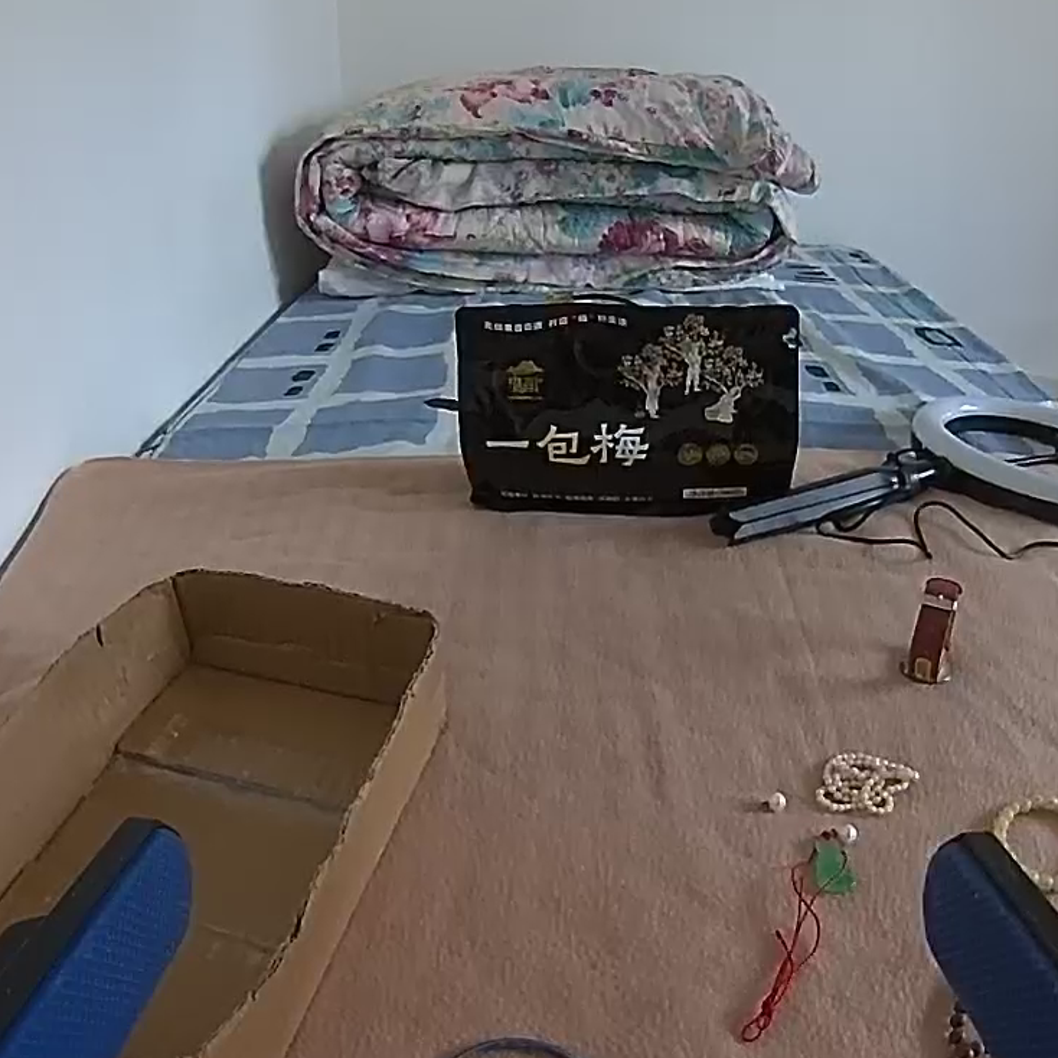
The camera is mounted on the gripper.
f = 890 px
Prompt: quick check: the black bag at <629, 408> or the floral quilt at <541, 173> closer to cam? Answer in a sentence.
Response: Of the two, the black bag at <629, 408> and the floral quilt at <541, 173>, the one nearest the camera is the black bag.

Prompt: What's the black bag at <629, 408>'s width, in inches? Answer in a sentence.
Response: The width across the black bag at <629, 408> works out to 5.8 inches.

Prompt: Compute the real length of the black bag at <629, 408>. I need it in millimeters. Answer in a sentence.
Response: The real-world length of the black bag at <629, 408> comes to approximately 234 millimeters.

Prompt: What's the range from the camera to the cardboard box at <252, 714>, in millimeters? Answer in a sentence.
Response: From where the picture was taken, the cardboard box at <252, 714> is about 439 millimeters away.

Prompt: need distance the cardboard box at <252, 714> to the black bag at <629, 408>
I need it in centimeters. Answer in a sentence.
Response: The direct distance between the cardboard box at <252, 714> and the black bag at <629, 408> works out to 32.2 centimeters.

